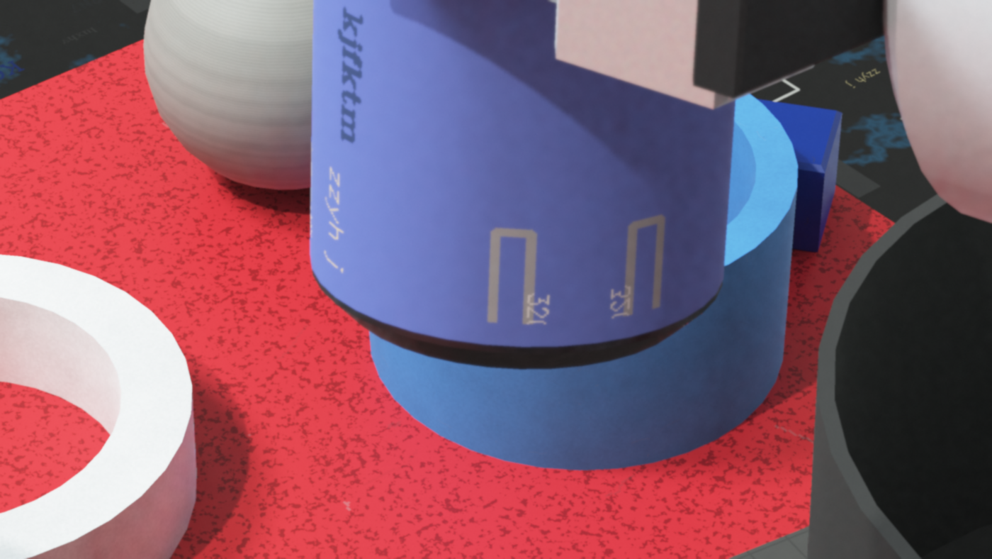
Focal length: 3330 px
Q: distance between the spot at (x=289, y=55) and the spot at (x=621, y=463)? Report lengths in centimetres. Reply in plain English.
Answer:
roughly 12 centimetres
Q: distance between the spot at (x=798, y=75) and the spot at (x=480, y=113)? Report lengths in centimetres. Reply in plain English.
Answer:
roughly 189 centimetres
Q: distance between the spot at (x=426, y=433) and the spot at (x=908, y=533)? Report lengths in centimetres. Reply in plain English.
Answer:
roughly 11 centimetres
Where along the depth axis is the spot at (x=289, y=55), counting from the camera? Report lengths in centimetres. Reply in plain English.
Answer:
Its depth is about 75 centimetres.
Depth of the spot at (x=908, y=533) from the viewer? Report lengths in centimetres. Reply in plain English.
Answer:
The depth is 68 centimetres.
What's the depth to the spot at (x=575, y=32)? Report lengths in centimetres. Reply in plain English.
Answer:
Depth: 35 centimetres.
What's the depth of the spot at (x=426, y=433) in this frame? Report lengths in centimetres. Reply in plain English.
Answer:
Roughly 73 centimetres from the viewpoint.
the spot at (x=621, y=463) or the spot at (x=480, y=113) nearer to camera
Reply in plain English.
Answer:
The spot at (x=480, y=113), by the look of it.
